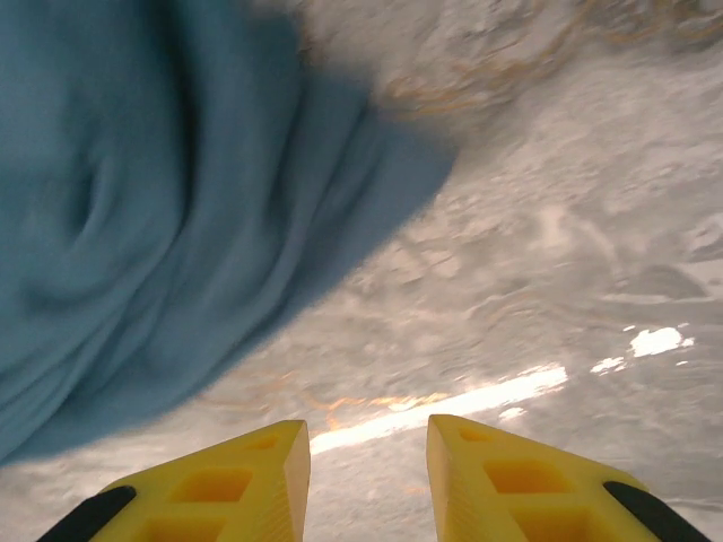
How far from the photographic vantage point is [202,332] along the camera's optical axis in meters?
0.22

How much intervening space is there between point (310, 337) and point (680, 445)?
0.554 feet

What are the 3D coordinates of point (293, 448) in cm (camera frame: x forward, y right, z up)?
(7.8, -1.2, -3.1)

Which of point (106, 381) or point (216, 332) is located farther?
point (106, 381)

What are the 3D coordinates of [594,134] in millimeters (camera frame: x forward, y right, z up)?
(165, 87, 51)

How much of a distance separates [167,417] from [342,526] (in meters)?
0.12

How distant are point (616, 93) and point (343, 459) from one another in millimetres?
204

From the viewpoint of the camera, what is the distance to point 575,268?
7.01 inches

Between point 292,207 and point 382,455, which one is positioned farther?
point 382,455

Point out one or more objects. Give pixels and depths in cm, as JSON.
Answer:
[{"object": "teal-blue t-shirt", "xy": [171, 192], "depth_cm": 18.5}]

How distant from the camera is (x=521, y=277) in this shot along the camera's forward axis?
18.4cm

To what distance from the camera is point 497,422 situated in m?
0.20

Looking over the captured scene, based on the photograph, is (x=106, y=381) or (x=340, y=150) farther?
(x=106, y=381)

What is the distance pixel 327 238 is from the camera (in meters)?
0.20

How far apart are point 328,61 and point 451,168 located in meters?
0.07

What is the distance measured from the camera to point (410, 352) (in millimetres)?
204

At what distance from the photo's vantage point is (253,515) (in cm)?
5.7

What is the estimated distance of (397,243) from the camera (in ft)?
0.64
